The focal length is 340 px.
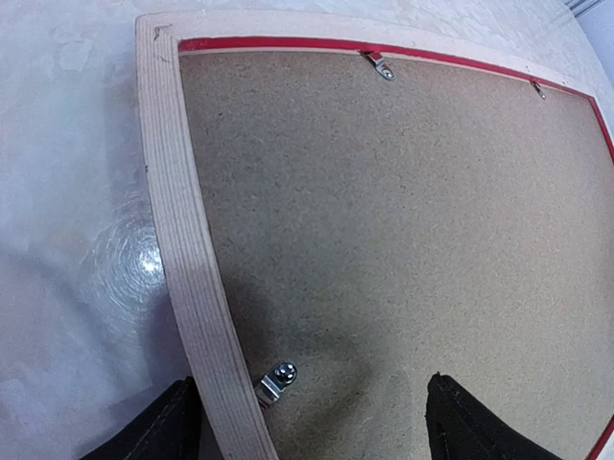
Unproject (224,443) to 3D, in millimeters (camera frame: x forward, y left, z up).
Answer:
(79, 23, -59)

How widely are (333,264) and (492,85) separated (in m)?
0.160

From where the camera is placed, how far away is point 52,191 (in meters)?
0.091

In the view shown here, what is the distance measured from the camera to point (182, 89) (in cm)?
10.3

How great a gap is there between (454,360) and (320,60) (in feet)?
0.442

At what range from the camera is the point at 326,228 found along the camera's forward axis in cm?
11.4

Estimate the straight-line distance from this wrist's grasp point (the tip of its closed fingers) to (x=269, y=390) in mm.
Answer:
13

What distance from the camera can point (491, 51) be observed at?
0.174 meters

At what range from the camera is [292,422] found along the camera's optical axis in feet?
0.316

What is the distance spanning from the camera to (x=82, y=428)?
0.079m

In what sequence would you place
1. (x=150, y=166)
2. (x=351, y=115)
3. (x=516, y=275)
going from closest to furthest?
(x=150, y=166) → (x=351, y=115) → (x=516, y=275)

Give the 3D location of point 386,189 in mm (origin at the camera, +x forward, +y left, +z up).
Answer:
(126, -30, 16)

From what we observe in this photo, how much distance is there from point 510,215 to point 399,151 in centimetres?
7.5

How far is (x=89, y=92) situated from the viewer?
10.1cm

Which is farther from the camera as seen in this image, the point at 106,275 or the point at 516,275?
the point at 516,275

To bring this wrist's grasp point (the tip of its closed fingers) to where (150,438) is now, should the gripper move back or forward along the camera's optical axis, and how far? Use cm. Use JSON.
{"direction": "back", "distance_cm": 3.3}

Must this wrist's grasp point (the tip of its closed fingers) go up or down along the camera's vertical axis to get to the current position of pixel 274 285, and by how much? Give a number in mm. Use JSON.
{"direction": "up", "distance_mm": 34}

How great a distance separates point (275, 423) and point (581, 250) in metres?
0.228

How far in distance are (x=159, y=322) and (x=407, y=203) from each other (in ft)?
0.326

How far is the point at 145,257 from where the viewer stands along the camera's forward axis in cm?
10.0

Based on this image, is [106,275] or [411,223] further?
[411,223]

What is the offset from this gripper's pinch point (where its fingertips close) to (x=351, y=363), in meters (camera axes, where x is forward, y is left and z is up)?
(0.013, -0.013, 0.006)

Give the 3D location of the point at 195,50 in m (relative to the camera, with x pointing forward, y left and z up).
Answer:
(0.106, 0.041, 0.065)

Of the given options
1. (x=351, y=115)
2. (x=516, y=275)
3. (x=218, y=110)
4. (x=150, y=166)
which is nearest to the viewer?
(x=150, y=166)

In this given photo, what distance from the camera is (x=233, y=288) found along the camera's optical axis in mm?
98

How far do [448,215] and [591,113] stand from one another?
0.303 metres

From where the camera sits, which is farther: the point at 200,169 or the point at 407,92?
the point at 407,92
